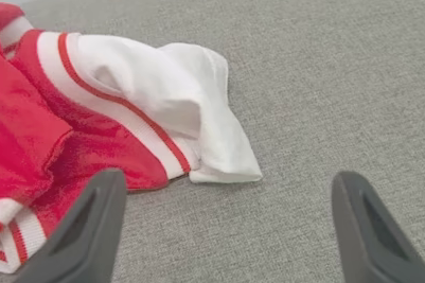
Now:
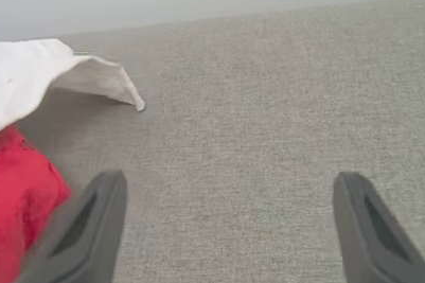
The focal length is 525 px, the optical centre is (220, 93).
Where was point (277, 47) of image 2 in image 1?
[46, 18]
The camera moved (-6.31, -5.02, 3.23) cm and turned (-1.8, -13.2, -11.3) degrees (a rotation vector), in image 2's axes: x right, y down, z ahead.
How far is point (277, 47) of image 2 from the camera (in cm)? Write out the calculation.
Same point in image 1: (46, 18)
Lens distortion: small
Without the rotation = (46, 18) rotated by (1.8, 13.2, 11.3) degrees = (190, -15)
Parallax in x = 190 - 277 = -87 px
Pixels from centre = 190 - 220 = -30 px
Depth = (focal length × move right - pixels from centre × move ahead) / parallax = (525 × (-6.31) - (-30) × 3.23) / (-87) = (-3312.75 - (-96.9)) / (-87) = -3215.85 / (-87) = 37.0 cm
